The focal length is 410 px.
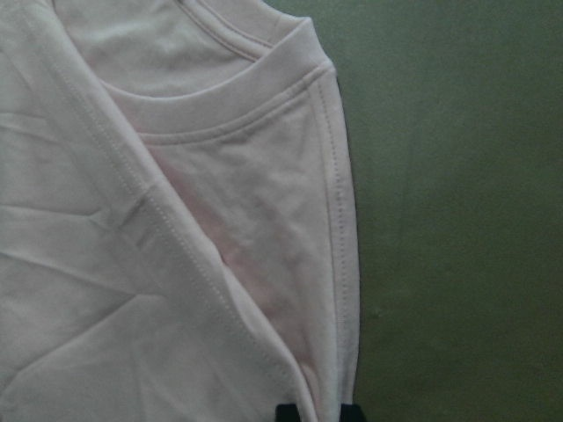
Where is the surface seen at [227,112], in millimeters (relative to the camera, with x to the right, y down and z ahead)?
(-23, -40, 168)

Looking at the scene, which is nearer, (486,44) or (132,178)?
(486,44)

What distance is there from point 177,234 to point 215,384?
0.202 ft

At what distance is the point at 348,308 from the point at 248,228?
0.163ft

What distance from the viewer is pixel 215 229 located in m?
0.166

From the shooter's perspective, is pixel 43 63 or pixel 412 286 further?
pixel 43 63

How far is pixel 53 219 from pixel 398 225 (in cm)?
14.8

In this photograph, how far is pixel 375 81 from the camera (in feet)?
0.519

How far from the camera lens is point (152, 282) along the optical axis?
0.168m

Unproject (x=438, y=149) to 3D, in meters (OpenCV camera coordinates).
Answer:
(0.058, -0.022, 0.151)

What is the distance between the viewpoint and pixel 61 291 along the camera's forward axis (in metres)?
0.176

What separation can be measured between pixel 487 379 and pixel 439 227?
0.055m

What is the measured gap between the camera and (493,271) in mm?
144

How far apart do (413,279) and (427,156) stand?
0.150ft

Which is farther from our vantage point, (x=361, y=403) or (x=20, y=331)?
(x=20, y=331)

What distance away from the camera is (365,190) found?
156 millimetres

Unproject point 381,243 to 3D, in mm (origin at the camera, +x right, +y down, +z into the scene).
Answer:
(37, 13, 153)

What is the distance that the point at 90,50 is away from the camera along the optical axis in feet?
0.611

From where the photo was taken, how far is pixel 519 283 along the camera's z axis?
0.465 ft

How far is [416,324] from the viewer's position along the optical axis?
0.485ft

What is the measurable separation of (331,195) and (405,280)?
0.042 meters
